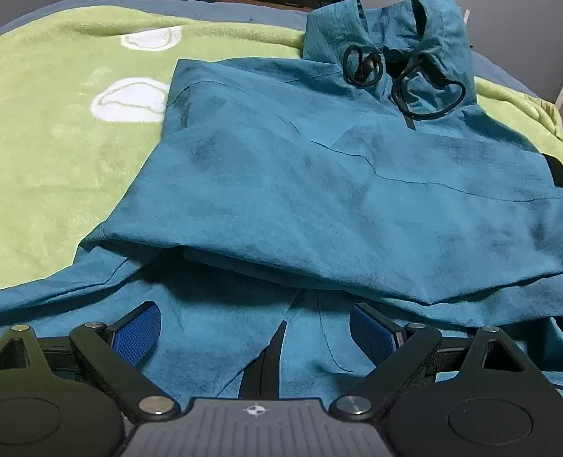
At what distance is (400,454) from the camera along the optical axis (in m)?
0.045

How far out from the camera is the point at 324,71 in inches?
16.66

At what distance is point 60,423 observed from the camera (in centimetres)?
4.4

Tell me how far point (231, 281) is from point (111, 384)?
0.108 meters

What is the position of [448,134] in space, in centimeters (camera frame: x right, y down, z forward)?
(24.0, -13.2, 42.4)

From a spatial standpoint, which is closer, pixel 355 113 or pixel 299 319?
pixel 299 319

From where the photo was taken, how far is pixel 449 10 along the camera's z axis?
0.421 m

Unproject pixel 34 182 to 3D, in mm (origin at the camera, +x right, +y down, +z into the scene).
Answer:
(-204, -38, 222)

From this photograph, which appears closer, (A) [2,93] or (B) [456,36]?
(A) [2,93]

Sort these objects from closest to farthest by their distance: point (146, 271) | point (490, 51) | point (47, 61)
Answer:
point (146, 271), point (47, 61), point (490, 51)

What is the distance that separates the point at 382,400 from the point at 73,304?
0.143 m

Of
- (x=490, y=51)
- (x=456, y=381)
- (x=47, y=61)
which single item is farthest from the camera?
(x=490, y=51)

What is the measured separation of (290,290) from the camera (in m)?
0.172

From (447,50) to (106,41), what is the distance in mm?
569

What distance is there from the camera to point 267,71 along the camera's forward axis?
41.3 cm

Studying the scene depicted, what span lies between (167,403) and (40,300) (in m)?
0.107

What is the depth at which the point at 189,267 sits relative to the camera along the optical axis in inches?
6.71

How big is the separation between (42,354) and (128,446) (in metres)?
0.042

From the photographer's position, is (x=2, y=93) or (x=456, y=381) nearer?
(x=456, y=381)

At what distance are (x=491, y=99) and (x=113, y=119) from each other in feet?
2.218

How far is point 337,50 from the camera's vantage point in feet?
1.562

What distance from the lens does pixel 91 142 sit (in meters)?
0.276

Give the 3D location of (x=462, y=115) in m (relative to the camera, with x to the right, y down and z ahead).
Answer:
(0.284, -0.172, 0.448)
